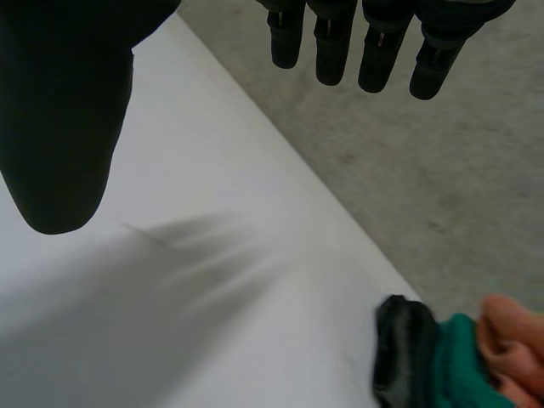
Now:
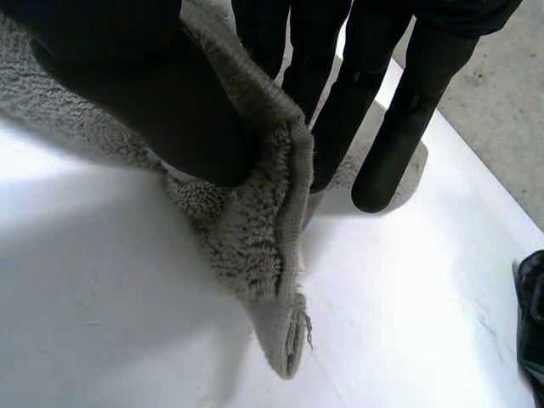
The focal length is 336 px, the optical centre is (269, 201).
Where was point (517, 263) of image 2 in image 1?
[378, 307]
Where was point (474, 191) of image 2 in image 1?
[348, 249]
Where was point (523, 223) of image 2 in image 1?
[389, 274]
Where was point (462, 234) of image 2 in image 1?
[333, 285]
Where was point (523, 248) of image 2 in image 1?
[386, 295]
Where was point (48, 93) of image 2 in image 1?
out of view
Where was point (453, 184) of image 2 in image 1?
[329, 244]
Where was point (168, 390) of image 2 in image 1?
out of view
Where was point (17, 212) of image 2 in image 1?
out of view
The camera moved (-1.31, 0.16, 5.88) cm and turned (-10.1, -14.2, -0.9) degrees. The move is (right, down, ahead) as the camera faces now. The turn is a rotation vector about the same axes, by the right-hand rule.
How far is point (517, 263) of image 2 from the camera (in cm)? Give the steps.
Match in image 1: (378, 307)
Lens distortion: small
With the camera's turn undone = (378, 307) rotated by (10.1, 14.2, 0.9) degrees = (472, 256)
Disparity in x = 472 − 517 = -45 px
Pixels from centre = 472 − 269 = 203 px
Depth = (focal length × move right − pixels from centre × move ahead) ÷ disparity = (336 × (-1.31) − 203 × 5.88) ÷ (-45) = (-440.16 − 1193.64) ÷ (-45) = -1633.8 ÷ (-45) = 36.3 cm
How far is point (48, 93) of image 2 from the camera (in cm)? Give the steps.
Match in image 1: out of view, so can't triangulate
Estimated depth ≈ 12.1 cm
